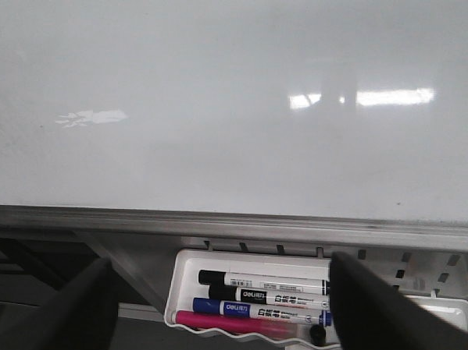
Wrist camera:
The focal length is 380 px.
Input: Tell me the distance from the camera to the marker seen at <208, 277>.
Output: Approx. 43.4 cm
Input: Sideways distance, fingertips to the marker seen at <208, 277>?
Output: Left by 1.1 cm
